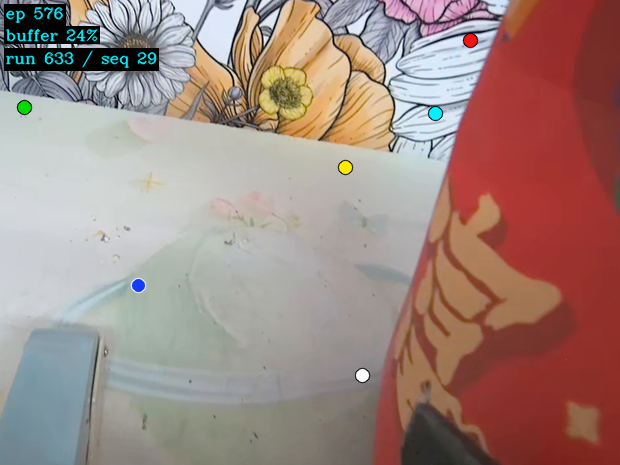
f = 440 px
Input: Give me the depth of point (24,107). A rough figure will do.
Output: 40 cm
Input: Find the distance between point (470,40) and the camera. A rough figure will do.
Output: 49 cm
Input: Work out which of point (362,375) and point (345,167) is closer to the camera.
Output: point (362,375)
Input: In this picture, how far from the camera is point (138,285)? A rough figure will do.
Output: 29 cm
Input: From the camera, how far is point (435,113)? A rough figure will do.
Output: 53 cm
